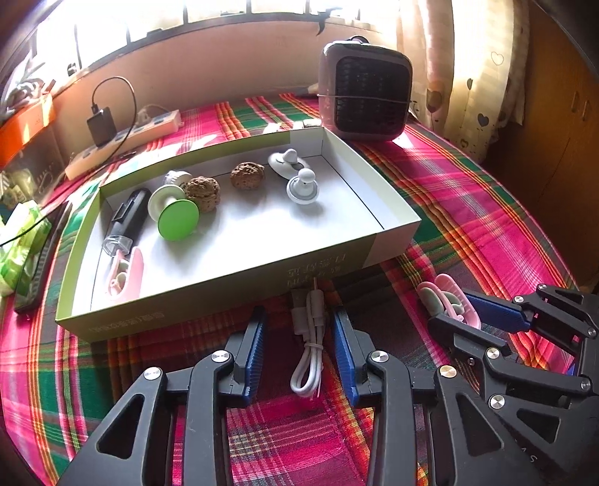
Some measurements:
Is it more than 30 inches from the camera to the surface at (256, 69)?
No
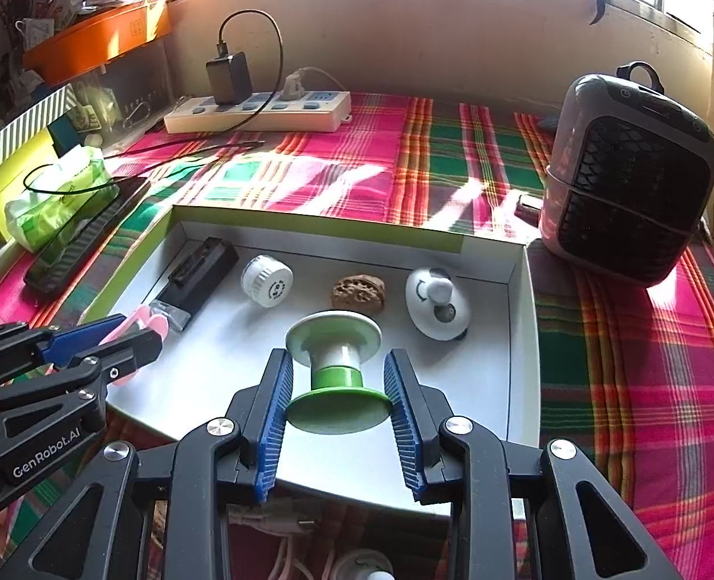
Is it more than 2.3 inches from the camera to the surface at (375, 339)?
Yes
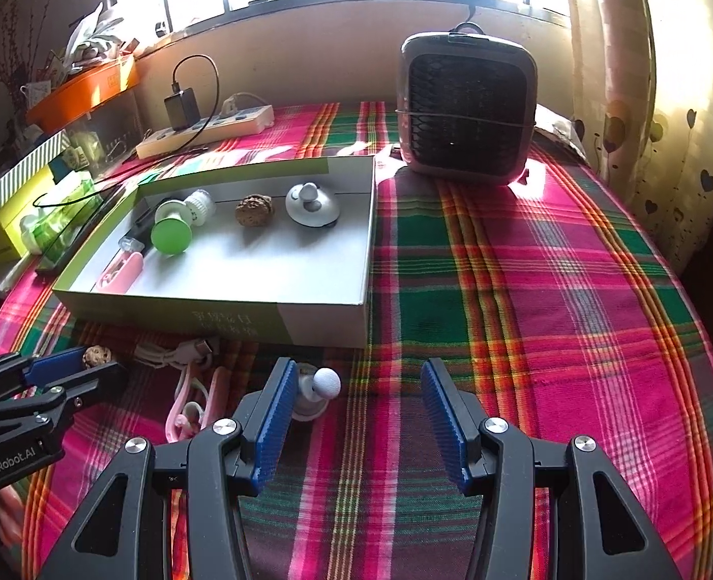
Is it more than 20 inches from the camera to the surface at (261, 217)?
No
